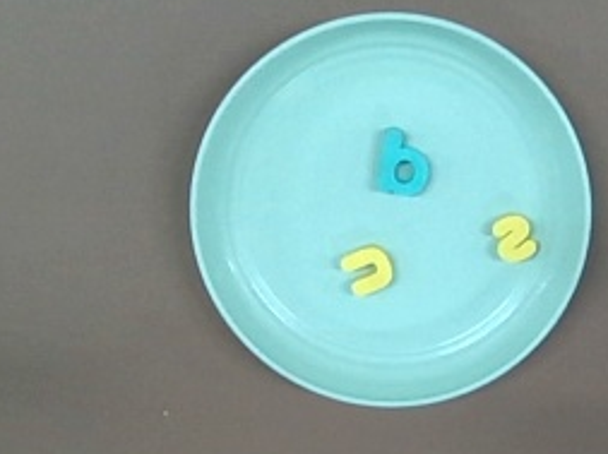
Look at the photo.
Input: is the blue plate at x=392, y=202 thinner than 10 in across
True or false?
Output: true
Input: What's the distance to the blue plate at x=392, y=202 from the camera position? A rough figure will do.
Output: 48 cm from the camera.
